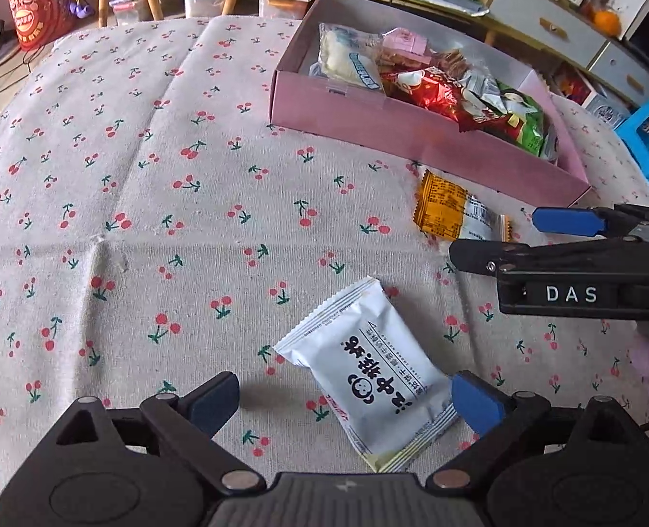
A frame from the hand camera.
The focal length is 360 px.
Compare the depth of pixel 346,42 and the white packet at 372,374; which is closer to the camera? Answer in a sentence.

Comparing pixel 346,42 with the white packet at 372,374, the nearer to the camera is the white packet at 372,374.

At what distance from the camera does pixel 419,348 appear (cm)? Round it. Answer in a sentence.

Measured from the camera, pixel 419,348 is 16 cm away.

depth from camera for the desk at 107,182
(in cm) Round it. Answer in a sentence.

From where the picture was taken, the desk at 107,182 is about 20 cm away.

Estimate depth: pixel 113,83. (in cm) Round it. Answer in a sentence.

The range from the camera to pixel 113,83 is 24 cm.

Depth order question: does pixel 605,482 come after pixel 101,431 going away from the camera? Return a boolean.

False

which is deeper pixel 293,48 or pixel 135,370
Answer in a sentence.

Of pixel 293,48 and pixel 135,370, the one with the larger depth is pixel 293,48.

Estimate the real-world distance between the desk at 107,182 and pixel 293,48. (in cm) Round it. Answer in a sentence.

The 3D distance between the desk at 107,182 and pixel 293,48 comes to 15 cm.

